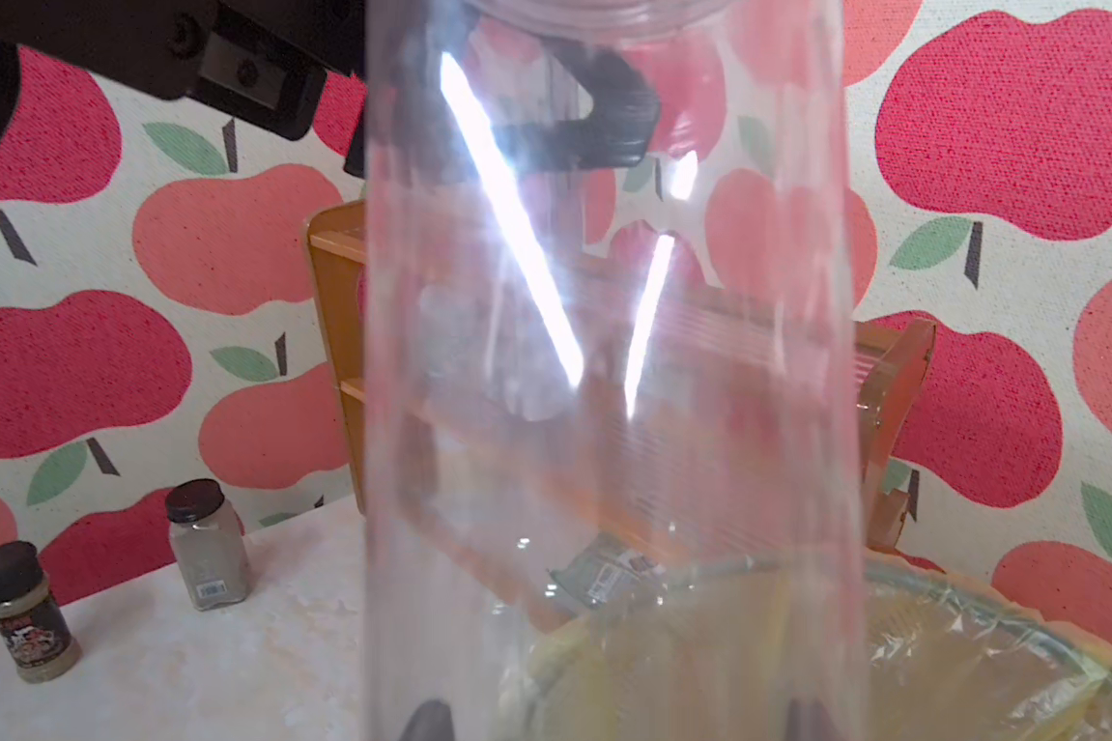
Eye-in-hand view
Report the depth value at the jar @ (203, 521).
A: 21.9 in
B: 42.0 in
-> A
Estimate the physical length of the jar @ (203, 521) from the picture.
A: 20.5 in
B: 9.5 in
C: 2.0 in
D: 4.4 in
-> D
